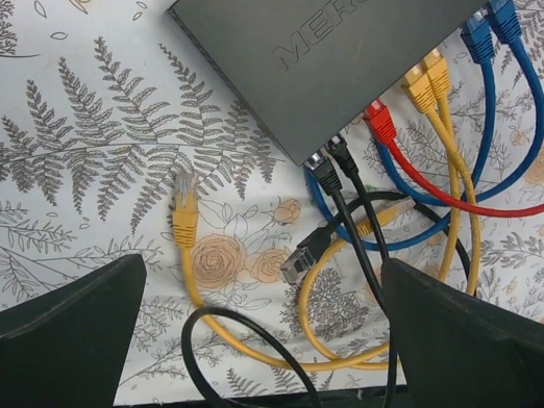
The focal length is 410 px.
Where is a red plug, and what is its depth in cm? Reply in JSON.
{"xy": [378, 116], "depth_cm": 23.2}
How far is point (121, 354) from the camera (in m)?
0.129
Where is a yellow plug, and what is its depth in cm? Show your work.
Location: (186, 211)
Edges: (185, 173), (185, 248)
Apparent size = 248 − 173 = 75 px
Real size ≈ 4.3 cm
Distance = focal length × real size ÷ apparent size = 410 × 4.3 ÷ 75 = 23.5 cm
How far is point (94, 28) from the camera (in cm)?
18.8
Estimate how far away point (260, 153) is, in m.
0.243
